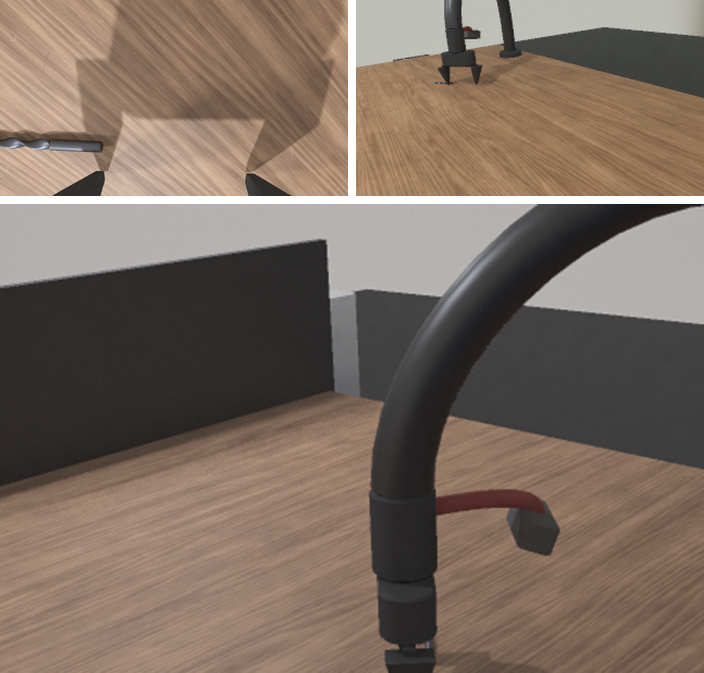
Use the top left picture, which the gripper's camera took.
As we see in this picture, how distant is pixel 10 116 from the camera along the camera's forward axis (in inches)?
5.24

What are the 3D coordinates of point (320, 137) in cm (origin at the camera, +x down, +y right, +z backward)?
(2.3, 8.6, -13.7)

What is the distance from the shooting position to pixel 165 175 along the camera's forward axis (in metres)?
0.146

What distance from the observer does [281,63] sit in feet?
0.402

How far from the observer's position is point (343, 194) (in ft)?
0.495

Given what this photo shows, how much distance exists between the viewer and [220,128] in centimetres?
13.5

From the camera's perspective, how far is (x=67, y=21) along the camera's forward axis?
11.6 centimetres

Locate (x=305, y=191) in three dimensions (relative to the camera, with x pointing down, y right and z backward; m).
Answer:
(0.060, 0.084, -0.150)

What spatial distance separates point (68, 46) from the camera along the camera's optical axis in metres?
0.120

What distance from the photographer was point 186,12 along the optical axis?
114 millimetres

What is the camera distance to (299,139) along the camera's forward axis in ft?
0.451

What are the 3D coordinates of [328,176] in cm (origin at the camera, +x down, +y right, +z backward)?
(4.9, 9.7, -14.6)
